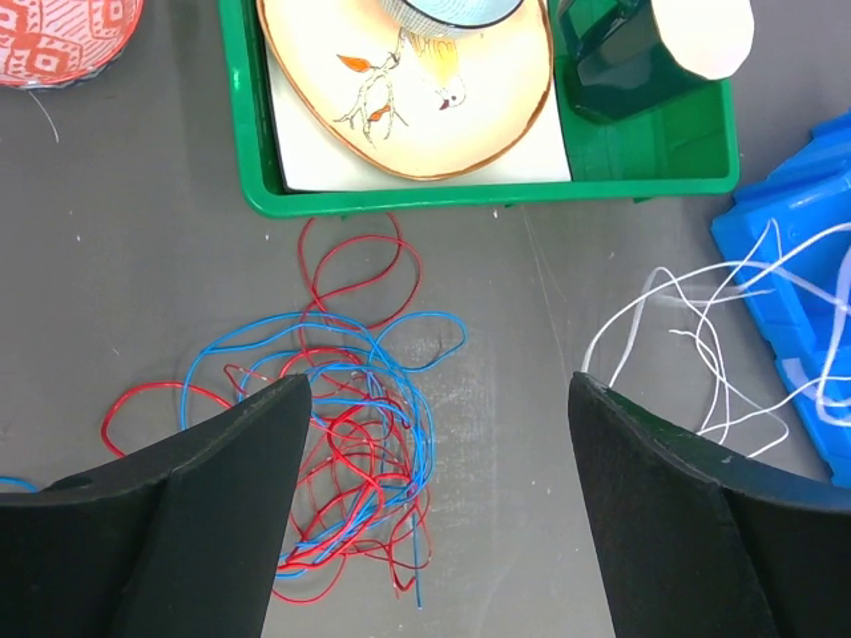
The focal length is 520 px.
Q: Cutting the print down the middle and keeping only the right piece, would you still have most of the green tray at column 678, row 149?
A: yes
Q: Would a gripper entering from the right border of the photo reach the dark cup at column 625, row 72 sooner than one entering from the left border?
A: yes
